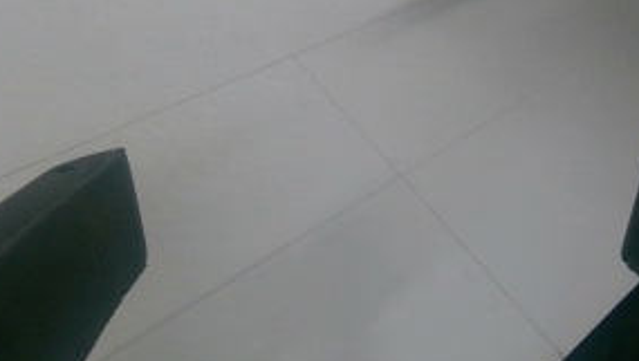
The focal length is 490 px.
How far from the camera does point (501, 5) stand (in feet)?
1.03

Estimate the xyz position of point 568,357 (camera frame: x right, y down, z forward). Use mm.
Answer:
(105, 74, 193)

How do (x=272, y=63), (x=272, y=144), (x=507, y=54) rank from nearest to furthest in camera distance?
(x=272, y=144), (x=272, y=63), (x=507, y=54)

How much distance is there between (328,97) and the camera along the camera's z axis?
0.26 meters

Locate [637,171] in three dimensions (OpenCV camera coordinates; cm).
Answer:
(17.2, -0.5, 25.2)

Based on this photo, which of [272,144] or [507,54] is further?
[507,54]

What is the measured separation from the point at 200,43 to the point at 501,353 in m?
0.21

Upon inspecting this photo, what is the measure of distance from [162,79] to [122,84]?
1.9 cm

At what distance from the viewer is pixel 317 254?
0.21 m

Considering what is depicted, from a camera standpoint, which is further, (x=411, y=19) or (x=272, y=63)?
(x=411, y=19)

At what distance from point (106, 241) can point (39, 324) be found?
0.02 m

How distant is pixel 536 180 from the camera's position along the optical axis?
0.24 metres

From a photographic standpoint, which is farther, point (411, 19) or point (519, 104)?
point (411, 19)

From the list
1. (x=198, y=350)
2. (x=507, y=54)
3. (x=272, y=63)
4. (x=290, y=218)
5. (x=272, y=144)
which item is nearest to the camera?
(x=198, y=350)

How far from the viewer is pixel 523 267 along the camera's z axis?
214 millimetres

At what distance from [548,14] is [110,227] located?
0.32 metres

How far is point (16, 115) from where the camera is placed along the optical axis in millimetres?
230

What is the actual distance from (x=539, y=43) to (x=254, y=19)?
0.571 ft

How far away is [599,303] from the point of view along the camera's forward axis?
0.680ft

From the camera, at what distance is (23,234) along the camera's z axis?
6.2 cm

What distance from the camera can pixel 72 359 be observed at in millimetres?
70

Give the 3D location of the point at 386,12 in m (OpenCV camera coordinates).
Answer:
(0.041, -0.102, 0.298)
